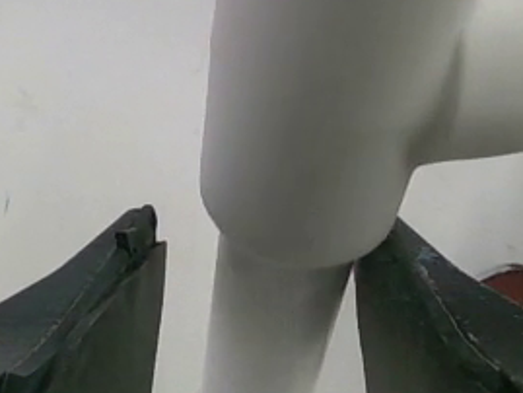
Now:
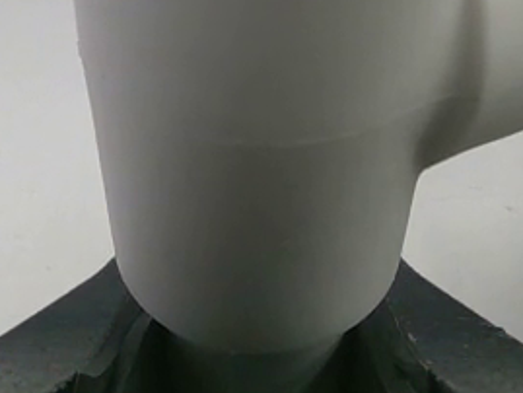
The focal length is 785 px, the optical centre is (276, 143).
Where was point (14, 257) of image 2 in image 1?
[31, 212]
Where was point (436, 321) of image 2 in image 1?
on the gripper
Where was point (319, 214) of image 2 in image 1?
moved
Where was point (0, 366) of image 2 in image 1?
on the gripper
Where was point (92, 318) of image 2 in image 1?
on the gripper
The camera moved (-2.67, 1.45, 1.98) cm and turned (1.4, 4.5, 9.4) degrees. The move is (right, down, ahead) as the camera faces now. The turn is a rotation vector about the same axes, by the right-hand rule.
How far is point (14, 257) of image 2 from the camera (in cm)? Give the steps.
Match in image 1: (31, 212)
Lens distortion: small
Corrected for the turn = (31, 212) rotated by (-1.4, -4.5, -9.4) degrees = (-22, 279)
Parallax in x = -22 - 14 = -36 px
Pixels from centre = -22 - 276 = -298 px
Depth = (focal length * move right - pixels from centre * move ahead) / parallax = (785 * (-2.67) - (-298) * 1.98) / (-36) = (-2095.95 - (-590.04)) / (-36) = -1505.91 / (-36) = 41.8 cm
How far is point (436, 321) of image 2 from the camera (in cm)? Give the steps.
Match in image 1: it moves with the camera, so can't triangulate
Depth by eye ≈ 9.3 cm
